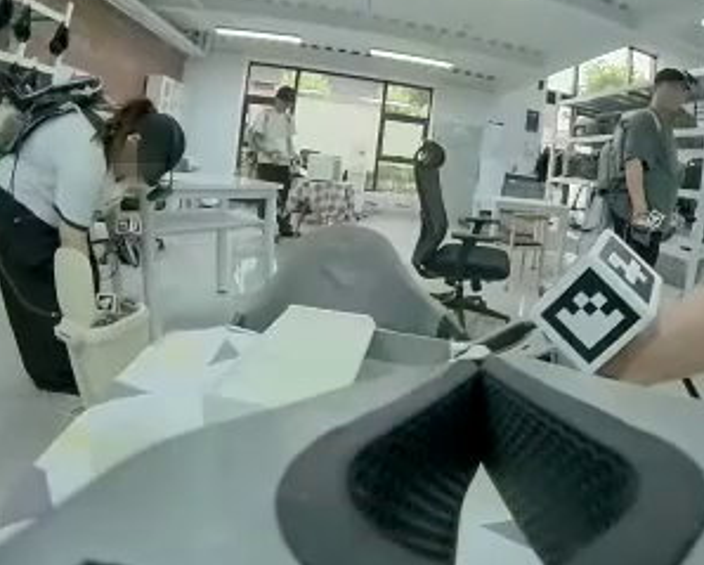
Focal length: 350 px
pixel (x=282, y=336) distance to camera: 0.5 m
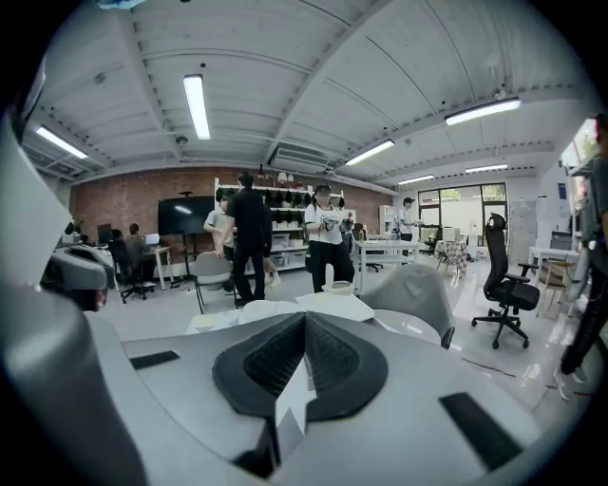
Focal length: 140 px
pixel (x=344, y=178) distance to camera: 4.1 m
